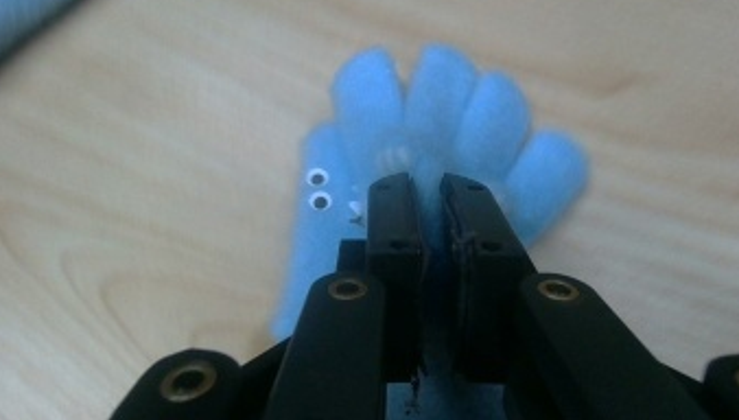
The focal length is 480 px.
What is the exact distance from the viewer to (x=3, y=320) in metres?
0.121

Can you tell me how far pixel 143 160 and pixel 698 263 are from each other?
0.497 feet

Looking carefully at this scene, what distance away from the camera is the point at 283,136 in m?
0.138

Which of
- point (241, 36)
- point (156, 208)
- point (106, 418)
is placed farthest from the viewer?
point (241, 36)

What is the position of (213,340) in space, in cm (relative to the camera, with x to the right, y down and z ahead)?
(-3.8, 3.1, 11.6)

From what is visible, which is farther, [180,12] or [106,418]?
[180,12]

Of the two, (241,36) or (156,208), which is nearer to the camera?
(156,208)

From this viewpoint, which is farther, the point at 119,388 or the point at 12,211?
the point at 12,211

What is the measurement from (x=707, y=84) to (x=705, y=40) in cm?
1.7

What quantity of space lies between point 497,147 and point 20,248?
12.9 cm

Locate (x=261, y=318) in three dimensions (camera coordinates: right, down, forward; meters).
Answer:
(-0.026, 0.026, 0.116)

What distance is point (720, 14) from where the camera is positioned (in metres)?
0.147

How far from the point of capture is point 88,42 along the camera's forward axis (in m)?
0.158

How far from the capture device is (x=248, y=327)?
11.6 centimetres

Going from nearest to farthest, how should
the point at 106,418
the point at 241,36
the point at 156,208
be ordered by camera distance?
1. the point at 106,418
2. the point at 156,208
3. the point at 241,36

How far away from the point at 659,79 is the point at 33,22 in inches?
8.00

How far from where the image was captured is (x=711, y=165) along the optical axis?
4.97 inches

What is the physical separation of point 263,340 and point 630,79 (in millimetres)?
127

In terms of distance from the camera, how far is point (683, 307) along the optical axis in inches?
4.41

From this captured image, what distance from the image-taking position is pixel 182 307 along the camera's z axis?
12.0 cm

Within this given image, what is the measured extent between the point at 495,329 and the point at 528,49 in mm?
103

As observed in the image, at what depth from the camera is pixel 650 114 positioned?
134mm

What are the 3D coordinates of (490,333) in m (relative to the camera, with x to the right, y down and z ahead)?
(0.019, 0.020, 0.076)
